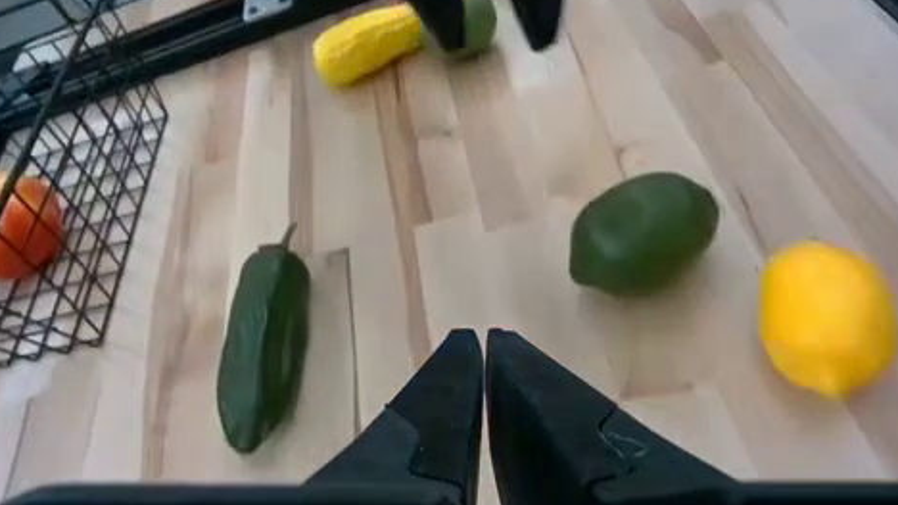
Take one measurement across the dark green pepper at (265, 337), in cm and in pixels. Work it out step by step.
Physical size ≈ 4.4 cm
Edge pixels: (228, 331), (305, 345)
Size in pixels = √((305 - 228)² + (345 - 331)²) = 78 px
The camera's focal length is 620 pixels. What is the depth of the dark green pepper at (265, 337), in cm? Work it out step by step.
Distance from the camera = focal length × physical size / size in pixels = 620 × 4.4 / 78 = 35.0 cm
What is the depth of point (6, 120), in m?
0.62
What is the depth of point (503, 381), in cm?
8.6
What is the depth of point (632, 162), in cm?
37.4
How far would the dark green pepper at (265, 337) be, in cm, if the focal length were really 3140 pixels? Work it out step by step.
Distance from the camera = focal length × physical size / size in pixels = 3140 × 4.4 / 78 = 177.1 cm
